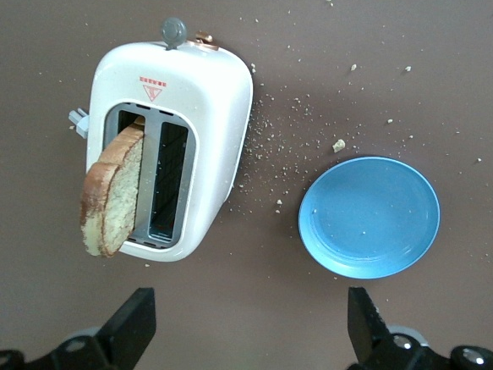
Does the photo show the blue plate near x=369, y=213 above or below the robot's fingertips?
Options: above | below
above
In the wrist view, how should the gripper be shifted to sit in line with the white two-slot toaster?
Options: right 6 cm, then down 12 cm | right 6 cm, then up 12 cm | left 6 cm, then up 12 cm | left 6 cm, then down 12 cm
left 6 cm, then up 12 cm
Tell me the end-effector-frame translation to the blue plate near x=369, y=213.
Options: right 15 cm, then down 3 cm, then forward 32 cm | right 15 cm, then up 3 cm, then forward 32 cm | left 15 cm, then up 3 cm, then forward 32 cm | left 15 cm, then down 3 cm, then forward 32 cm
right 15 cm, then down 3 cm, then forward 32 cm
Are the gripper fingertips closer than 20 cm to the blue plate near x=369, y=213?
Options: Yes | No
No
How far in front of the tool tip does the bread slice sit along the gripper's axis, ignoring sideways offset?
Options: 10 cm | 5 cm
10 cm
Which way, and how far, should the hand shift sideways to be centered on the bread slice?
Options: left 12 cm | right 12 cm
left 12 cm
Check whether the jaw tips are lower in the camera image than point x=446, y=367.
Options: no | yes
no
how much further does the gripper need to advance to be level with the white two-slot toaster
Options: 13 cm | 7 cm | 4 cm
13 cm
